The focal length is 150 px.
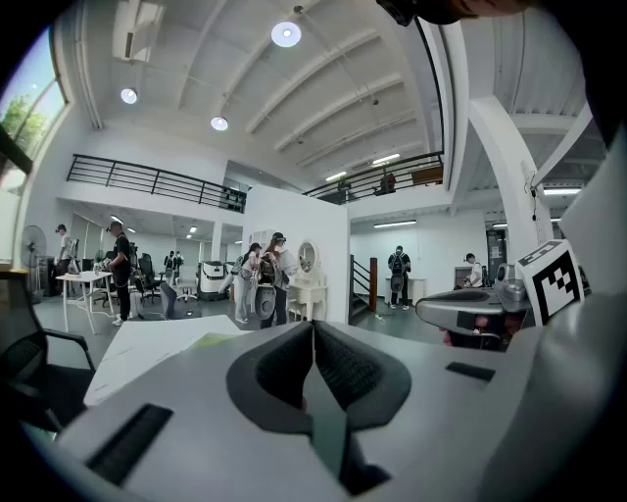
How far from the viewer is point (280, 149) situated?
6.689 m

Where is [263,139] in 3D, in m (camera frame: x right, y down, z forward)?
(-2.449, -5.282, 6.092)

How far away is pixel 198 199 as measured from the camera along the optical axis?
4265mm

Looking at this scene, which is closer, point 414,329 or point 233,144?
point 414,329

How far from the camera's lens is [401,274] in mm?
3823

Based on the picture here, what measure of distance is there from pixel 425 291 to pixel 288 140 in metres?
8.097

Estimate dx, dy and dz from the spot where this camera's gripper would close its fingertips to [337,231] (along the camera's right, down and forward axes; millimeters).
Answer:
(424, -341, 2510)

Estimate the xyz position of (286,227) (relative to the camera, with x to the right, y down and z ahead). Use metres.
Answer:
(-0.651, -0.486, 3.552)

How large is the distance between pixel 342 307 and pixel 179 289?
187.29 inches

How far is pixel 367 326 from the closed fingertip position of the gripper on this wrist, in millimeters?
3170

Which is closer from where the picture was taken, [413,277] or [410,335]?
[410,335]

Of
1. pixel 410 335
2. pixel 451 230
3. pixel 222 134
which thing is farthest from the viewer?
pixel 222 134

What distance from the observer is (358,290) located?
15.440 feet

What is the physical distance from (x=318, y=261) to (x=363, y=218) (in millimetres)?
2588

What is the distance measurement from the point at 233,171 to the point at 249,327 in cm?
669.7

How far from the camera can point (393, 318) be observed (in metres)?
3.003

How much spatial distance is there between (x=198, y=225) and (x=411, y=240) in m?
7.490

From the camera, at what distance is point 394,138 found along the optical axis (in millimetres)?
5332

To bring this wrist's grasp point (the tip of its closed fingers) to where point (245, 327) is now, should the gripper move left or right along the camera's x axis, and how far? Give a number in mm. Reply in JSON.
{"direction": "left", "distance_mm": 1286}

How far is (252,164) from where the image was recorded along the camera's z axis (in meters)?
5.895

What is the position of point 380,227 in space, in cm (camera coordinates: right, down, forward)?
(226.3, -67.2, 471.4)

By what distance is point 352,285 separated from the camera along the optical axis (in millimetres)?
2580

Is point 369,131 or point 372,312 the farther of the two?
point 369,131

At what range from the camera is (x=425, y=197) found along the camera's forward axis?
331.4cm

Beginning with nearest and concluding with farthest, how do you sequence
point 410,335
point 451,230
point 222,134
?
point 410,335
point 451,230
point 222,134

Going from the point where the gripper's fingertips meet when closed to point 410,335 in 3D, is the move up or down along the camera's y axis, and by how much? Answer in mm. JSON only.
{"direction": "down", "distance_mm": 1488}

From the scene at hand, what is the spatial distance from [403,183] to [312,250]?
12.359 ft
